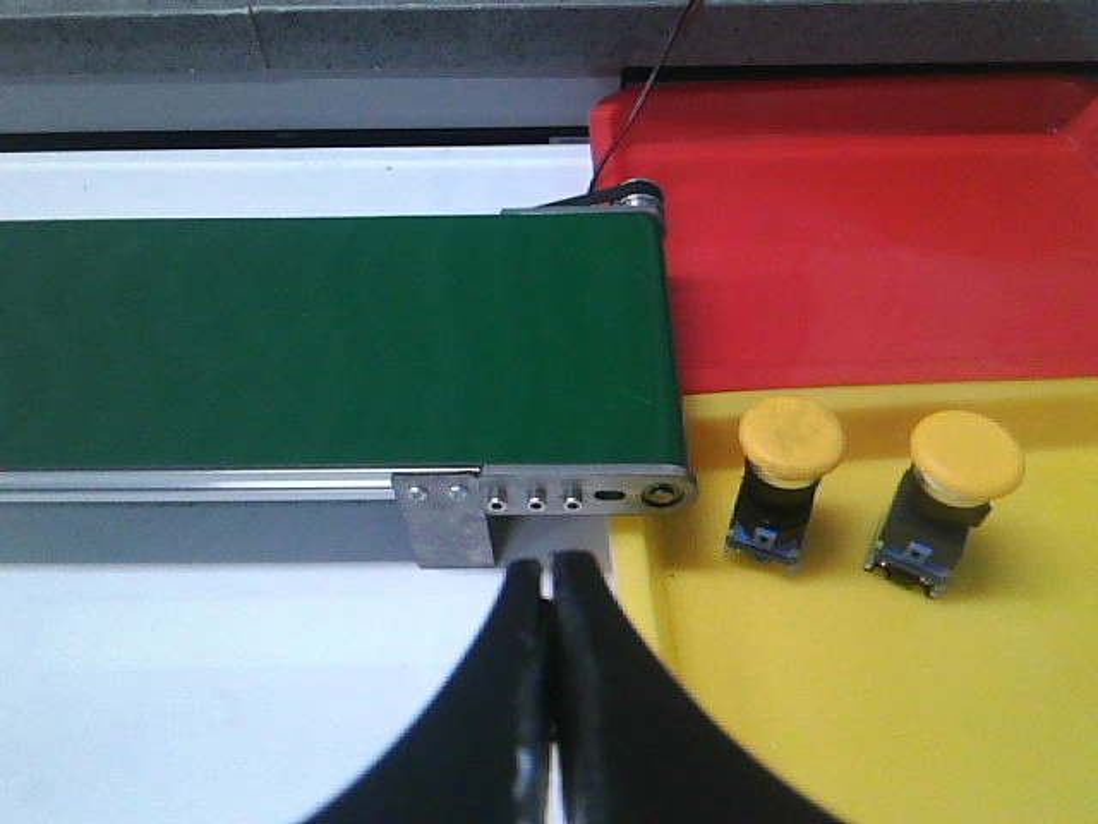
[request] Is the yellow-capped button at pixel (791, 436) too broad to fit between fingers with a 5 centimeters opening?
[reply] no
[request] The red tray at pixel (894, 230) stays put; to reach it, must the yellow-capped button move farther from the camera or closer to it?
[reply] farther
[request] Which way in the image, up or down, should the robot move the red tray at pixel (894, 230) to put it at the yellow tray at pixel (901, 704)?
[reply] down
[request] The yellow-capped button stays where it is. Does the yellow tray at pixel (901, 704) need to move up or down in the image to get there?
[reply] up
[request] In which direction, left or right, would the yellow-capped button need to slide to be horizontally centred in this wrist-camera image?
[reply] left
